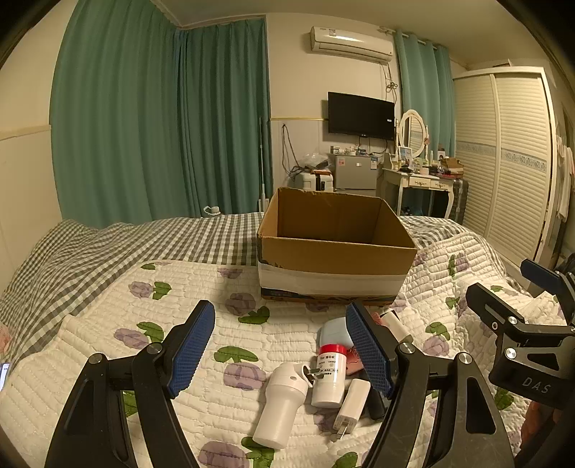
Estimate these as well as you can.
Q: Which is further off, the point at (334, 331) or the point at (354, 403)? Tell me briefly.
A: Farther: the point at (334, 331)
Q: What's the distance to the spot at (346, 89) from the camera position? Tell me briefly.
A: It's 172.8 cm away.
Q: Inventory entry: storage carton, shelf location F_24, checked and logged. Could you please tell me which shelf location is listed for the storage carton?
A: The storage carton's listed shelf location is F_24.
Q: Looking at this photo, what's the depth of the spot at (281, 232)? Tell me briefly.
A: The spot at (281, 232) sits about 46.2 cm away.
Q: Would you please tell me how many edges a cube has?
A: Twelve edges
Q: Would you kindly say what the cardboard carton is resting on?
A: On the bed
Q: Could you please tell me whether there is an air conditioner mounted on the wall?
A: Yes, there is.
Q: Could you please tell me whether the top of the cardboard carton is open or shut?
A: It is open.
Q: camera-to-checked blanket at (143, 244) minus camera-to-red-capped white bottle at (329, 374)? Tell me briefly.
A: 22.5 cm behind.
